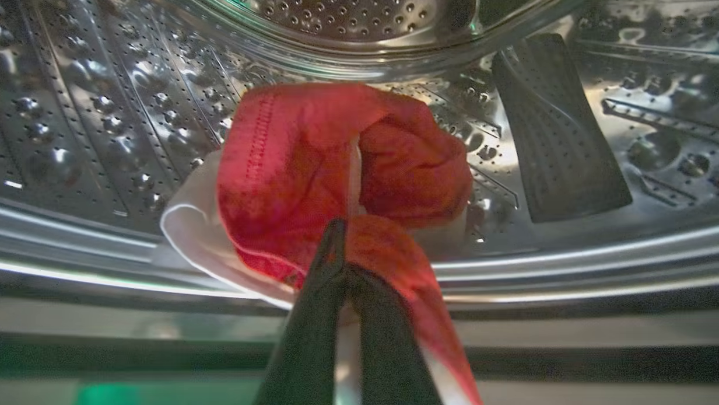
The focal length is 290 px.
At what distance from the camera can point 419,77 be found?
0.310 metres

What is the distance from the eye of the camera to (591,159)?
0.189m

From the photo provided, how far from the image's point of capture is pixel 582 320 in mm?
110

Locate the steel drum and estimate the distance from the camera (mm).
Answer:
[90, 107], 188 mm

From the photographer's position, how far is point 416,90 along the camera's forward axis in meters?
0.305

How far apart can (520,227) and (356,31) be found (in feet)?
0.835

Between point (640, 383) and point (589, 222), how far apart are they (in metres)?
0.118

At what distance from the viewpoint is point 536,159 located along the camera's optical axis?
21.3 cm

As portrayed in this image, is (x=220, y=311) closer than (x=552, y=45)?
Yes

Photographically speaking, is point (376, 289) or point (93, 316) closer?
point (376, 289)

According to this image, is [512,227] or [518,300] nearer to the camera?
[518,300]

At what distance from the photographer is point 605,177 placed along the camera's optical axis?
184 mm

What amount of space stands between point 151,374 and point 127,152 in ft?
0.547

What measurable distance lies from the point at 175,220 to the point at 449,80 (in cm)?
28.0

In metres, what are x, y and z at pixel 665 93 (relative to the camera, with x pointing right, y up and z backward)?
(0.208, 0.074, -0.183)

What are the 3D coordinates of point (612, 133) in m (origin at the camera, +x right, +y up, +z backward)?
(0.178, 0.048, -0.196)

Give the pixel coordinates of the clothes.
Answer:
(311, 177)

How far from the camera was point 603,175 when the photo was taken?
0.184 m

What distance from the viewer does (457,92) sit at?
0.286 metres
